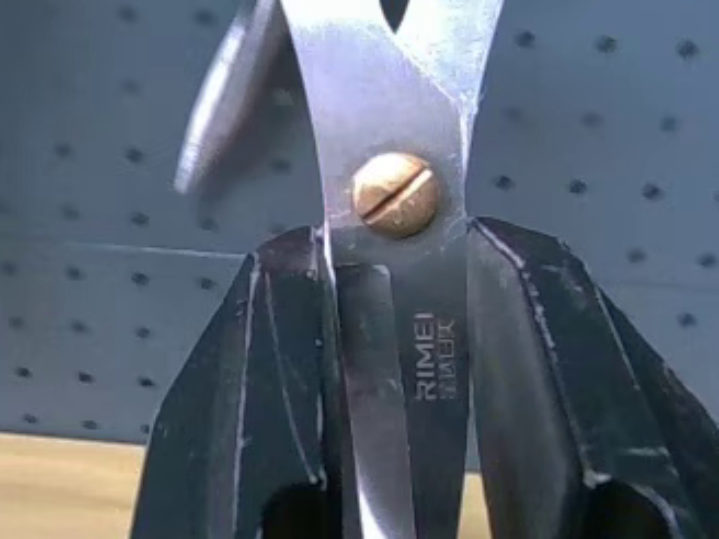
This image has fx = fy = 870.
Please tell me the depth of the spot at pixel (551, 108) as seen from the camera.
10.5 in

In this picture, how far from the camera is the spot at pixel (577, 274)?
3.4 in

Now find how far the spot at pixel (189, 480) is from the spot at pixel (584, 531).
1.2 in

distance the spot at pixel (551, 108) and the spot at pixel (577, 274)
7.5 in

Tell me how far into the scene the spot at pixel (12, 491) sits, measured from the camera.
13.9 in

